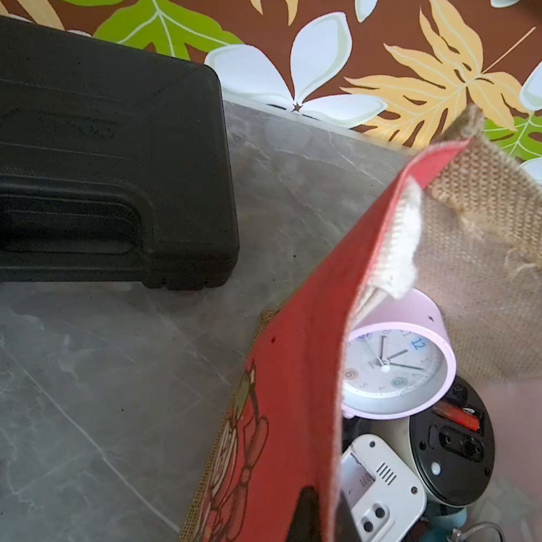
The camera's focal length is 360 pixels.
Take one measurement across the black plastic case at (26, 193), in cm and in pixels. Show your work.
Actual size ≈ 18.8 cm
Endpoints: (5, 281), (67, 32)
Size in pixels = √((67 - 5)² + (281 - 32)²) = 257 px
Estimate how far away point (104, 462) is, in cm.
25.2
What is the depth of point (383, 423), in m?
0.242
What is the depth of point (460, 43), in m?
0.411
